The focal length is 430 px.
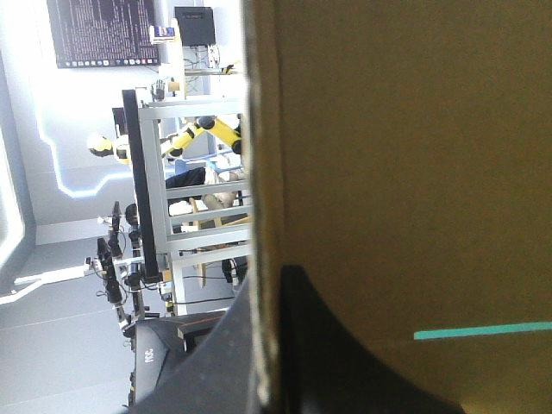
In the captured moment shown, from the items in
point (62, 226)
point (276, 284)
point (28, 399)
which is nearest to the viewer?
point (276, 284)

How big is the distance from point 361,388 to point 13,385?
135.13 inches

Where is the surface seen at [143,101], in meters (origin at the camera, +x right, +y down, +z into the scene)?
(-0.477, -0.313, 1.585)

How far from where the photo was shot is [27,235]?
3.86 metres

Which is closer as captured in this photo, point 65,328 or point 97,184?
point 65,328

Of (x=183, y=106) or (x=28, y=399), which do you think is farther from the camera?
(x=28, y=399)

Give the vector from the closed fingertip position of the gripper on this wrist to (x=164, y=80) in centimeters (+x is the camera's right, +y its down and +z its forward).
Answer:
(-91.9, -92.3, 350.7)

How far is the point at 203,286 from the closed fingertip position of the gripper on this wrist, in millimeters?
2261

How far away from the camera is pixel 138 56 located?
13.909 feet

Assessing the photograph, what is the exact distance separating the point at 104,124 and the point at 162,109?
286.6 cm

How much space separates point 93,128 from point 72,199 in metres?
0.71

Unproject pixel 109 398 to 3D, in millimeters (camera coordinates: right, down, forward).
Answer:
(-1013, 1331, 2687)

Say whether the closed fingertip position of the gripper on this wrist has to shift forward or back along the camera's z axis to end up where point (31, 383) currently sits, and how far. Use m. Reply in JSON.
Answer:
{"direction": "forward", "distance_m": 2.666}

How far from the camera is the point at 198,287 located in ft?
7.54

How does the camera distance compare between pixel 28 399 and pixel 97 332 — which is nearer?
pixel 28 399

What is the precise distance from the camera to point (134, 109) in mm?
1480

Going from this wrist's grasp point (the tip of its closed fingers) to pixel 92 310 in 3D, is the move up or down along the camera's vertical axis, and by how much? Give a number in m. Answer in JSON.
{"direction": "down", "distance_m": 0.948}

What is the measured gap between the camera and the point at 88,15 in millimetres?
4034

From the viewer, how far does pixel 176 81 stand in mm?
3569

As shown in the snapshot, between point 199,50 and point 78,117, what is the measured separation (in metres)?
1.35

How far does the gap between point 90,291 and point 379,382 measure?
12.845 ft

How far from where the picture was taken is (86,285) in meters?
3.64

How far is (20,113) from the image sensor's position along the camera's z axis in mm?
3912

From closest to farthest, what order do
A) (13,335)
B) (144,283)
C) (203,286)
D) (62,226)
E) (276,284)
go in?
(276,284) < (144,283) < (203,286) < (13,335) < (62,226)

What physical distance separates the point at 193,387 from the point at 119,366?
3.25 m

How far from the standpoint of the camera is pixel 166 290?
189.0 cm

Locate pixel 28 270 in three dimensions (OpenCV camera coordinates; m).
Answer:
(-2.039, 0.710, 3.609)
